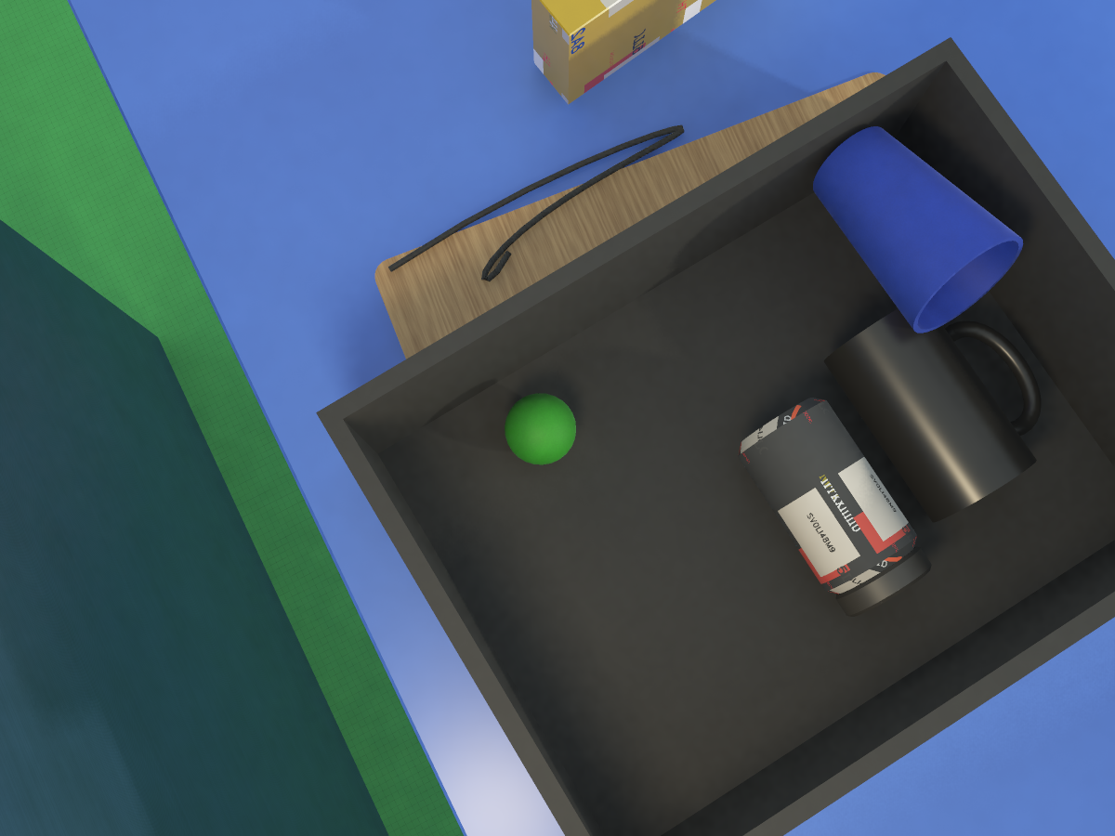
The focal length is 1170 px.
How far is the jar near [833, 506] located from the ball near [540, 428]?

0.172 metres.

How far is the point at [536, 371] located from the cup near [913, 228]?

0.240 metres.

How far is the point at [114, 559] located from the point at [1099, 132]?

0.825 metres.

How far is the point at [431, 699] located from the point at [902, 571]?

0.283 metres.

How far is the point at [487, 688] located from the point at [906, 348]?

0.300 metres.

